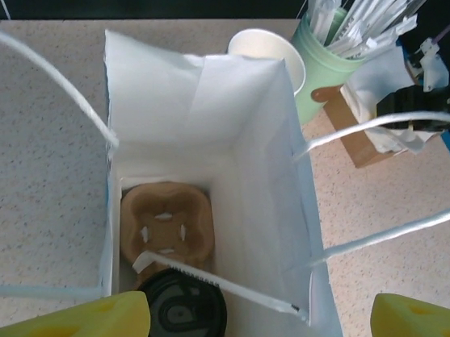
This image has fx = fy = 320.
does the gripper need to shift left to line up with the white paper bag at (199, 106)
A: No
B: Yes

B

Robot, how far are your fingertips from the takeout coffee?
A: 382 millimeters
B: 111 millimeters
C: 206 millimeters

C

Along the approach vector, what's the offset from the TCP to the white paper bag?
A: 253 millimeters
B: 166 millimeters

B

